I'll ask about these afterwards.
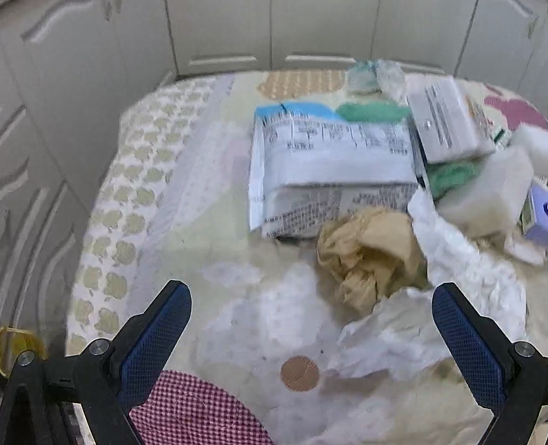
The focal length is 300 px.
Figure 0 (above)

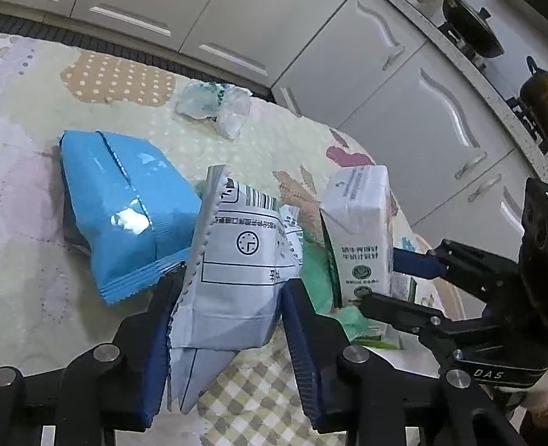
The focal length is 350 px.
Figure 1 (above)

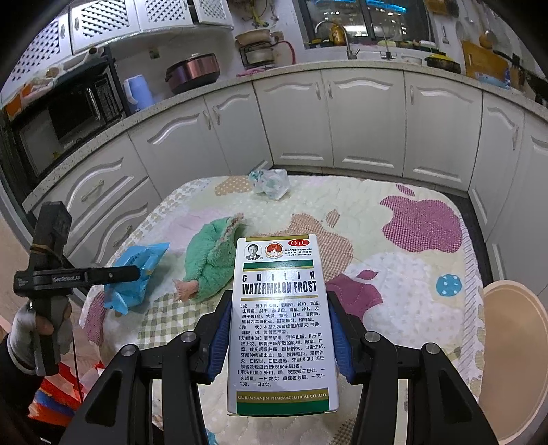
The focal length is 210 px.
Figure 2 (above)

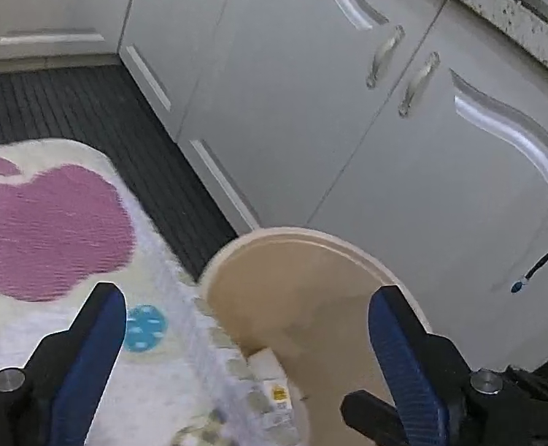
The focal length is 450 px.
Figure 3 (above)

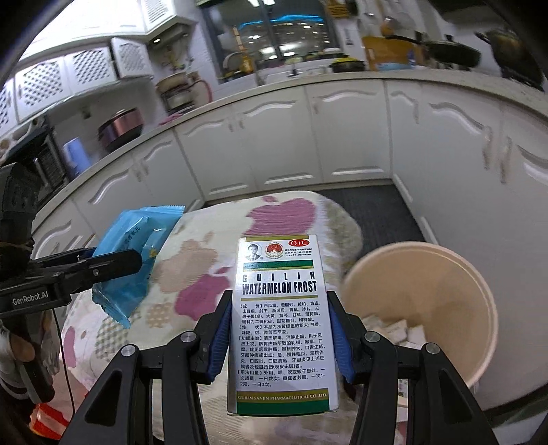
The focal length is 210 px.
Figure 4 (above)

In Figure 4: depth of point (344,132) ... 1082 mm
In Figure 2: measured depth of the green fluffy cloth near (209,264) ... 212 mm
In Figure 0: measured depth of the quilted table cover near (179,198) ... 233 mm
